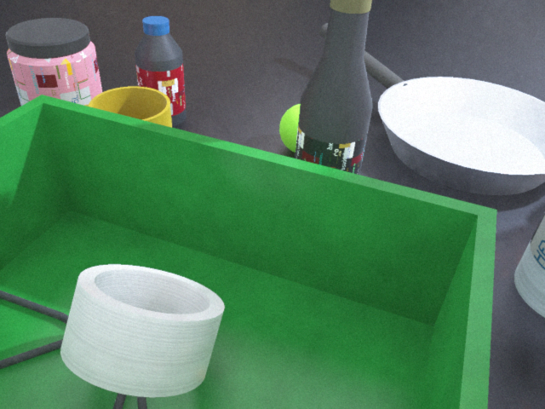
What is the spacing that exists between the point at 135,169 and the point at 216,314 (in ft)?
0.565

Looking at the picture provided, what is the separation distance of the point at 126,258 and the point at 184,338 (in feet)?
0.580

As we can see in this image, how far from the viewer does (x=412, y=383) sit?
1.196ft

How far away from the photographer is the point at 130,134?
16.10 inches

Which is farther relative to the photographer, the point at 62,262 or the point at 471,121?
the point at 471,121

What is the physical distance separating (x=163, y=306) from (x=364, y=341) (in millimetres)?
157

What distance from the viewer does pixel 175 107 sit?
63.2cm

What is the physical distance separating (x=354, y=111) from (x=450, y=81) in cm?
37.2

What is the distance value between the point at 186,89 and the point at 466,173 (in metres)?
0.408

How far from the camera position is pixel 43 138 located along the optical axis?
437mm

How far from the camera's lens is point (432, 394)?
315 millimetres

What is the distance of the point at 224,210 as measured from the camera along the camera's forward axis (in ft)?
1.375

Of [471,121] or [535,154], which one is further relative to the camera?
[471,121]

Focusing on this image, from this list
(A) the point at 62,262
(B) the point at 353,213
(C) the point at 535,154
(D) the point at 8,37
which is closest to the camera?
(B) the point at 353,213

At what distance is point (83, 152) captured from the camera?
442 mm

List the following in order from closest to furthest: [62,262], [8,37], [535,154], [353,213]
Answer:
[353,213] < [62,262] < [8,37] < [535,154]

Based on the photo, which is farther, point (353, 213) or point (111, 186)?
point (111, 186)

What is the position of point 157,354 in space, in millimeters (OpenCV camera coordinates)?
(-66, 86, 288)

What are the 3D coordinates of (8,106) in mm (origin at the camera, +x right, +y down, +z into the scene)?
(-349, -130, 664)

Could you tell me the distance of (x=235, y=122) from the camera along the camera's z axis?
66.2 cm

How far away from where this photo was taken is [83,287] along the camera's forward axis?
29.8cm

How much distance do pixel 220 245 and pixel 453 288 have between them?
7.78 inches

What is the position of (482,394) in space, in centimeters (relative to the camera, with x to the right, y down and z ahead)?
(9.6, 8.7, 22.9)
